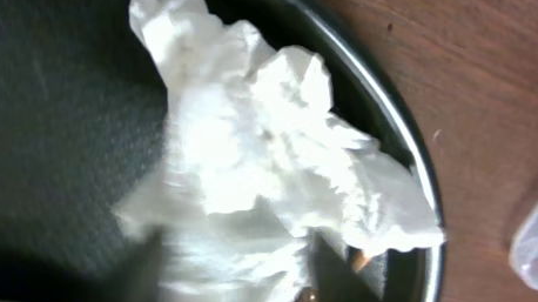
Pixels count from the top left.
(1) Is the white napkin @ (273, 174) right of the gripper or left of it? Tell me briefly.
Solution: To line up with the white napkin @ (273, 174), the gripper must shift right.
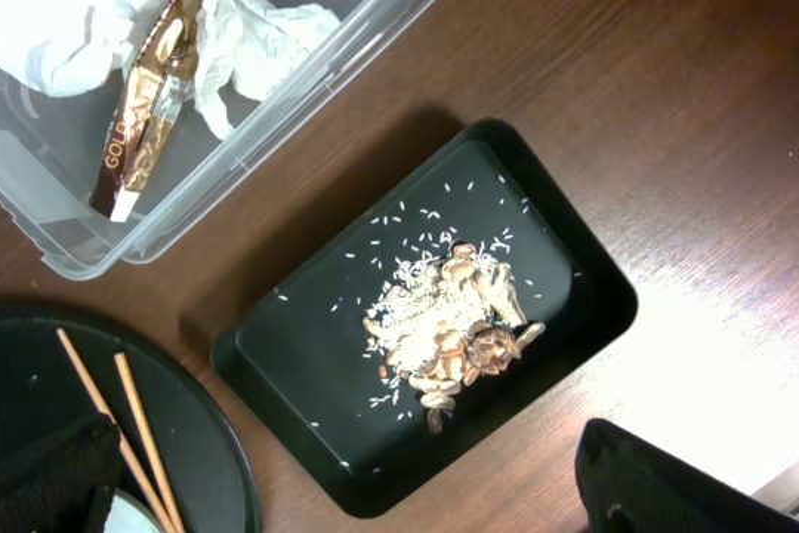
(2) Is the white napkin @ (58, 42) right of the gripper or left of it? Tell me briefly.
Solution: To line up with the white napkin @ (58, 42), the gripper must shift left.
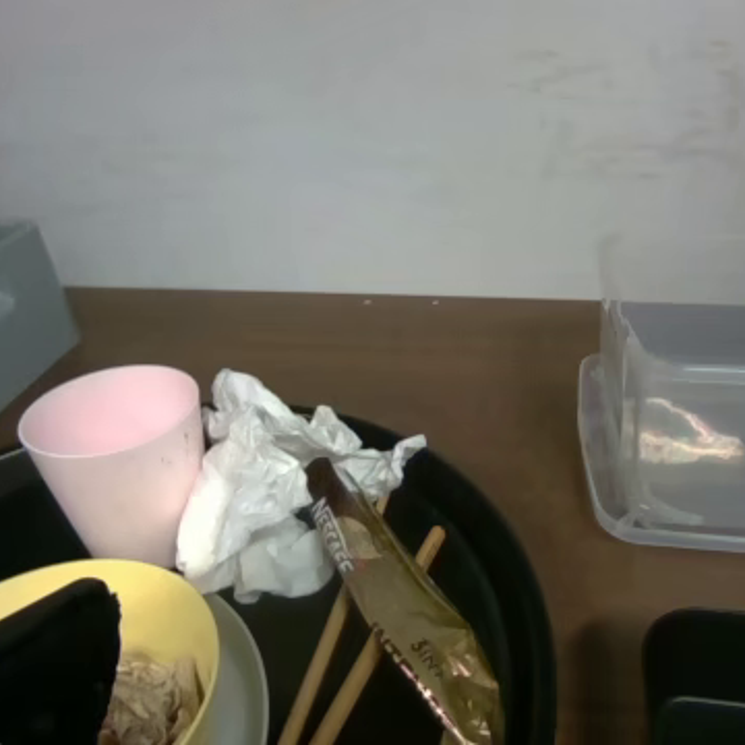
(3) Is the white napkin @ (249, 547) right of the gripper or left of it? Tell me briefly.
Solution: To line up with the white napkin @ (249, 547), the gripper must shift left.
